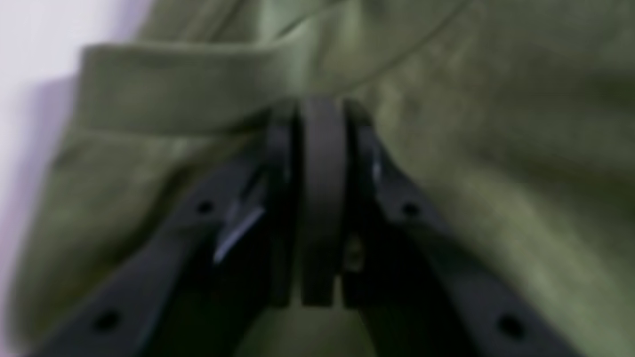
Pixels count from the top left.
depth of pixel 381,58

13.1 cm

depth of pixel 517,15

13.4 cm

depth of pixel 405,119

13.0 cm

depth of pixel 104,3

14.1 cm

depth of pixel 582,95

13.0 cm

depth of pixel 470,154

12.9 cm

